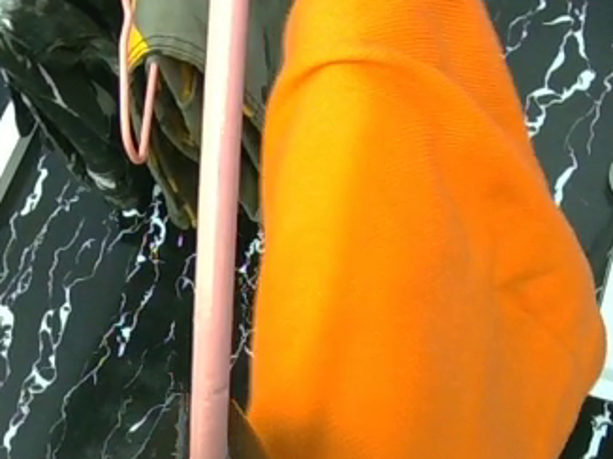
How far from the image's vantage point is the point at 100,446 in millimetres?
590

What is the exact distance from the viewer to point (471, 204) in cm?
21.4

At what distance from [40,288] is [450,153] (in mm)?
546

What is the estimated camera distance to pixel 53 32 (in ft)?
1.506

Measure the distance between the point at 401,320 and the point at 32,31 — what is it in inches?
14.37

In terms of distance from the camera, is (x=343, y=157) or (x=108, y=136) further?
(x=108, y=136)

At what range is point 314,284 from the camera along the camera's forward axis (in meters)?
0.176

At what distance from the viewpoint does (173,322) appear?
2.059 ft

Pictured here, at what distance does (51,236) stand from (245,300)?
0.210 metres

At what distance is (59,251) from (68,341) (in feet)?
0.304

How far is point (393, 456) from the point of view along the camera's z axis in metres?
0.168

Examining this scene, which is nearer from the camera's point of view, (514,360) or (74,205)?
(514,360)

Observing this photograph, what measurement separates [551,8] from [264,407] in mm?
617

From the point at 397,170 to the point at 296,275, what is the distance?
0.125ft

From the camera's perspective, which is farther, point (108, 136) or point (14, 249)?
point (14, 249)

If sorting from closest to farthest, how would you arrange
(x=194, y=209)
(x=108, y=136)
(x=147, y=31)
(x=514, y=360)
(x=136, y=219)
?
(x=514, y=360) → (x=147, y=31) → (x=108, y=136) → (x=194, y=209) → (x=136, y=219)

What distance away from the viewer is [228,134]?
90 millimetres

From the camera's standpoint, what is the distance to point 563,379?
0.236m

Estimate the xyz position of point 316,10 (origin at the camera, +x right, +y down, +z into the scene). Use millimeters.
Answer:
(2, -59, 210)

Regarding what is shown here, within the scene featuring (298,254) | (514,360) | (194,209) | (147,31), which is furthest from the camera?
(194,209)

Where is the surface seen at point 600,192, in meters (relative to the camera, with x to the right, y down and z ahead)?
(0.228, -0.027, 0.614)

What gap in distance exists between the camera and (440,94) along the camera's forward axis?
204 millimetres

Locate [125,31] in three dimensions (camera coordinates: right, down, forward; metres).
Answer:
(-0.093, -0.101, 0.379)
